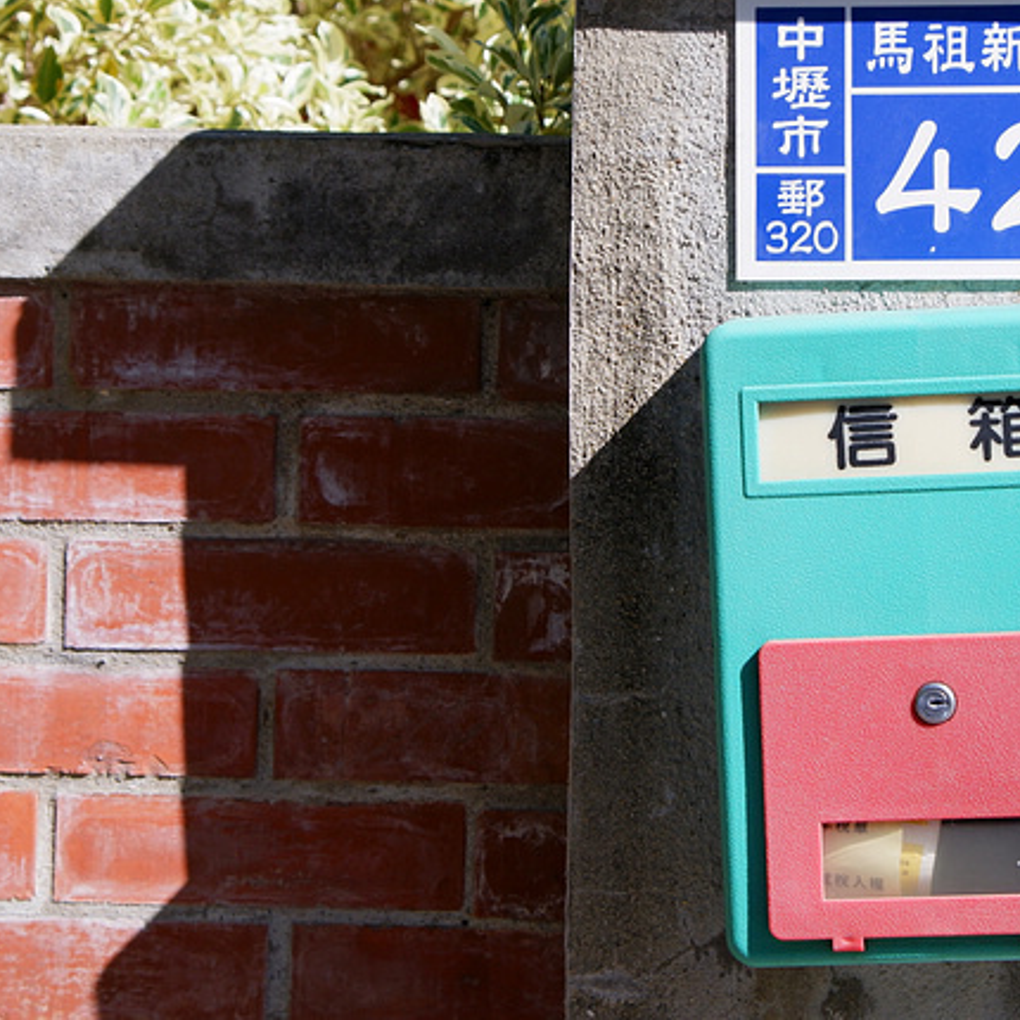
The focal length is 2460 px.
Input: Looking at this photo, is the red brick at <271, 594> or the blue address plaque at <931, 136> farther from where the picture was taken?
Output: the red brick
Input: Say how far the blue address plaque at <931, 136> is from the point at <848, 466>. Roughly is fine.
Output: about 19 cm
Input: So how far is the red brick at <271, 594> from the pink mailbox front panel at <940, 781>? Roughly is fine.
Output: about 48 cm
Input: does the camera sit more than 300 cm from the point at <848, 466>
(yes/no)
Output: no
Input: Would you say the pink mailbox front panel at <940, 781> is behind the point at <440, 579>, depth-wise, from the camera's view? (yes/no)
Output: no
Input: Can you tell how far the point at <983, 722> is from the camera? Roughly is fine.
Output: about 113 cm
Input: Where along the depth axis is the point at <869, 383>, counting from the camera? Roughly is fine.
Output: about 115 cm
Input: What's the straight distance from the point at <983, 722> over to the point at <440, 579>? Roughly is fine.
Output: about 41 cm
